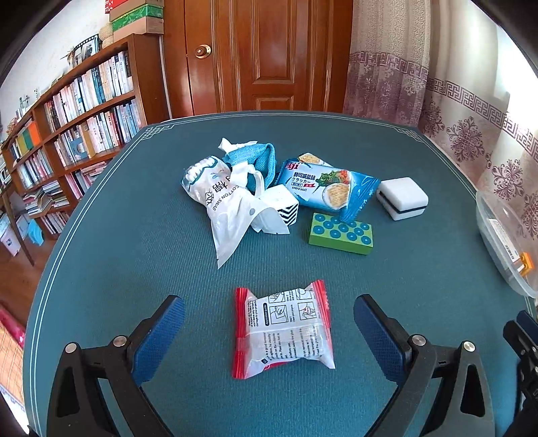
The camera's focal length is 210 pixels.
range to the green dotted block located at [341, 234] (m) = 0.181
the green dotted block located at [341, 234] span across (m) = 0.026
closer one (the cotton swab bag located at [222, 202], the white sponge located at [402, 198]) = cotton swab bag
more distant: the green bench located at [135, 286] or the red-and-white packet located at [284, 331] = green bench
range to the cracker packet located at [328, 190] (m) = 0.193
